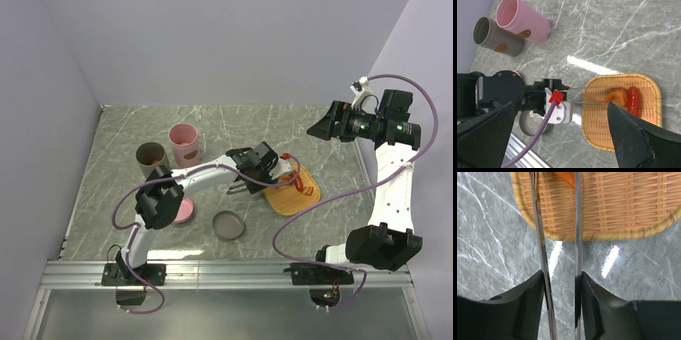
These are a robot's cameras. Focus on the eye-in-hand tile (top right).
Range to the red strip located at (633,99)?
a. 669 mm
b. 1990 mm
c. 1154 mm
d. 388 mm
d. 388 mm

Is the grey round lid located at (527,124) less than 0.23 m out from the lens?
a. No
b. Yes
a. No

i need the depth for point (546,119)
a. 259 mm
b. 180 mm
a. 259 mm

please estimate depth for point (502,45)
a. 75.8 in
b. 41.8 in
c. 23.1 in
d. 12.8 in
c. 23.1 in

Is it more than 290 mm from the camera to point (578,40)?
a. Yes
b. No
a. Yes

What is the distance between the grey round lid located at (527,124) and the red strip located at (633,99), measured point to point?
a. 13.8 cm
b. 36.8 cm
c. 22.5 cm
b. 36.8 cm

